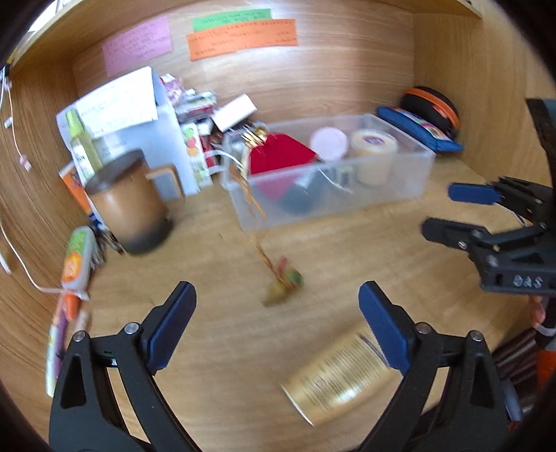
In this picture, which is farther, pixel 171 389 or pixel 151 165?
pixel 151 165

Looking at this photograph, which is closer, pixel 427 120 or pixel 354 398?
pixel 354 398

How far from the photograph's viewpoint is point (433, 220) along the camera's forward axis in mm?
123

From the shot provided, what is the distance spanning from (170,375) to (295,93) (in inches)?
19.27

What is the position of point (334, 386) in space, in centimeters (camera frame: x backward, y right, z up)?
(-10.3, 3.6, -10.2)

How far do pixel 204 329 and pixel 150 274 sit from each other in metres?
0.104

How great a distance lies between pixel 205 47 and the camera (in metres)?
0.277

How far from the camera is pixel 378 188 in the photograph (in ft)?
0.775

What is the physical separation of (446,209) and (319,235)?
202 millimetres

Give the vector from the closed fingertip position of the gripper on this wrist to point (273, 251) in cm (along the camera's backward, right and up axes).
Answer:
(-9.7, -0.5, 0.7)

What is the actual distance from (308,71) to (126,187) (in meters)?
0.392

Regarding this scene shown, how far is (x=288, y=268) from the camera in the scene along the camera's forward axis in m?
0.208

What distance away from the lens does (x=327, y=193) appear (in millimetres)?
228

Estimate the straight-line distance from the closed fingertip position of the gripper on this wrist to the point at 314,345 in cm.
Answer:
7.1

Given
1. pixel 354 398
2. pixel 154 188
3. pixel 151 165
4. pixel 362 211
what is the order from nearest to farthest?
pixel 354 398 → pixel 154 188 → pixel 362 211 → pixel 151 165

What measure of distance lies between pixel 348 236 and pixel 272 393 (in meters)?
0.175

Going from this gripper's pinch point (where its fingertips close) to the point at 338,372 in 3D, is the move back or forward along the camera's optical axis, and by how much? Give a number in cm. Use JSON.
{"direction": "back", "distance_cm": 2.0}

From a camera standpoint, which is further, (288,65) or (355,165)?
(288,65)

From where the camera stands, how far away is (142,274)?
0.718 feet

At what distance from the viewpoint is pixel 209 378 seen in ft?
0.440

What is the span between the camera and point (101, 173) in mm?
186

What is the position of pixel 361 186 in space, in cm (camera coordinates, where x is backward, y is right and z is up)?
(-22.9, 9.6, 4.5)

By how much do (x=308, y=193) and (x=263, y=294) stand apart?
112 mm

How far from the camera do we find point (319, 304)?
0.177 meters

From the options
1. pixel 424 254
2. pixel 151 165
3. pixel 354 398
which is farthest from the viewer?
pixel 151 165

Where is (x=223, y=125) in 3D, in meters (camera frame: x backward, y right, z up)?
(-0.326, -0.092, 0.169)

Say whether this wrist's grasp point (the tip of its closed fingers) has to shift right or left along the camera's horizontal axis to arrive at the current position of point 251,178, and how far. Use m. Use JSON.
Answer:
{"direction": "left", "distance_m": 0.025}
